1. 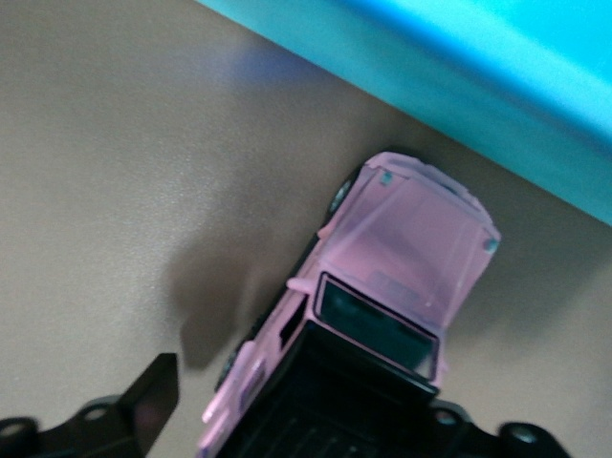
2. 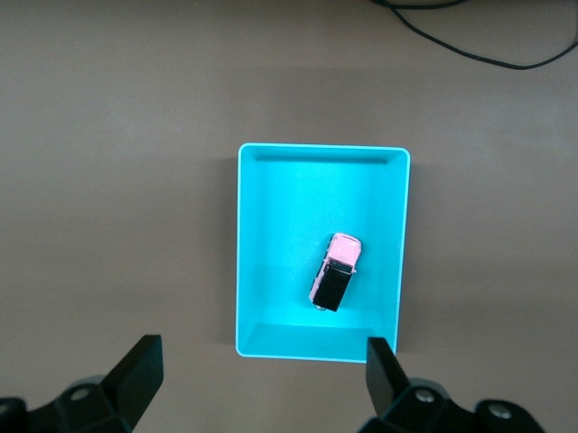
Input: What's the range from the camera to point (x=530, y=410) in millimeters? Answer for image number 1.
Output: About 158mm.
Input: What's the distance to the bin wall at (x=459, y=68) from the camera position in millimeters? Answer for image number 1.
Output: Its depth is about 68mm.
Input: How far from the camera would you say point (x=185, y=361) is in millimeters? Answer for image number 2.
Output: Maybe 642mm.
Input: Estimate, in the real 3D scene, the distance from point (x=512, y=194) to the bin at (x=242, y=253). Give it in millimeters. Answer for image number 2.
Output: About 457mm.
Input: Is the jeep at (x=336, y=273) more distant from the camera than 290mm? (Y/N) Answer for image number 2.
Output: Y
